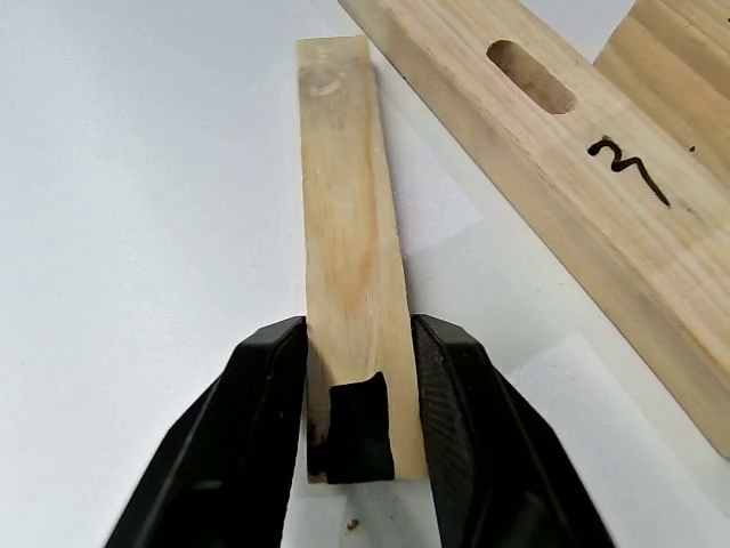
Before I do anything, I need to know how wide the thin loose crossbar located at (x=351, y=228) is.
A. 28 mm
B. 14 mm
A.

Need depth of the thin loose crossbar located at (x=351, y=228) from the camera.
A. 63 mm
B. 24 mm
C. 39 mm
D. 102 mm
D.

